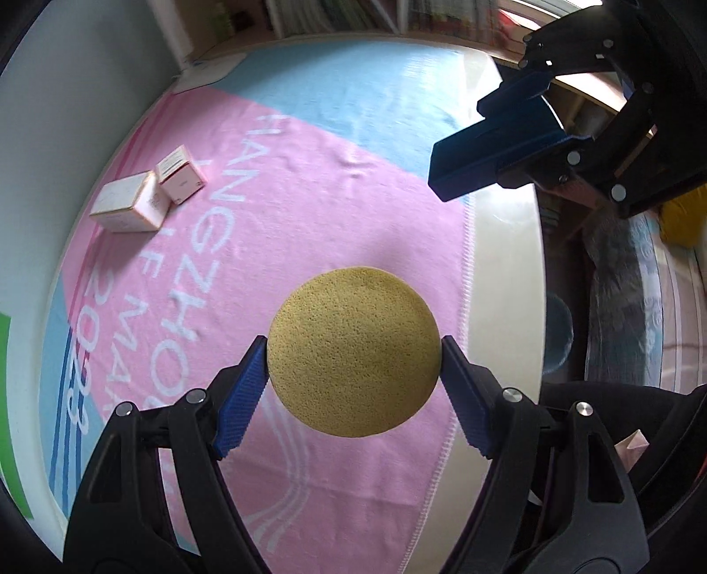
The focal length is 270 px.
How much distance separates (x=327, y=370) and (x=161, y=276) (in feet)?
0.689

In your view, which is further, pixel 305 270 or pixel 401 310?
pixel 305 270

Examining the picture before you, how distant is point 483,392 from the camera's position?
0.075 metres

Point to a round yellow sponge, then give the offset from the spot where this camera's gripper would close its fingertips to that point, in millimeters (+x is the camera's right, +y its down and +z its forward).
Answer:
(354,351), offset (0, -4, -22)

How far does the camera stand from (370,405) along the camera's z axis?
105 mm

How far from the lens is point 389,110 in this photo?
26.4cm

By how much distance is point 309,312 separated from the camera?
0.367ft

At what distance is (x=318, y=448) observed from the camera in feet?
0.517

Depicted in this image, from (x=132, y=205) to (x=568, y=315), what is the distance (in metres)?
0.968

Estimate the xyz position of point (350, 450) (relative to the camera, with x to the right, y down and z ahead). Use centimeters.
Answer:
(-0.3, 11.7, 15.6)

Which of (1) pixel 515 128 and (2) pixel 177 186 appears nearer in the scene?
(1) pixel 515 128

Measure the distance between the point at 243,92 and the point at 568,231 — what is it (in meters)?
1.125

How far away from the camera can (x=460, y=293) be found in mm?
188

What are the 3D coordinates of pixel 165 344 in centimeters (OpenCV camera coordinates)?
(-16.5, 6.0, 19.2)

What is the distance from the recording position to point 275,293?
0.655ft

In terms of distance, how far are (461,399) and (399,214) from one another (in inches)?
6.26

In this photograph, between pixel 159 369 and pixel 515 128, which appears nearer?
pixel 515 128

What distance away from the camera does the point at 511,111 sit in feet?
0.404
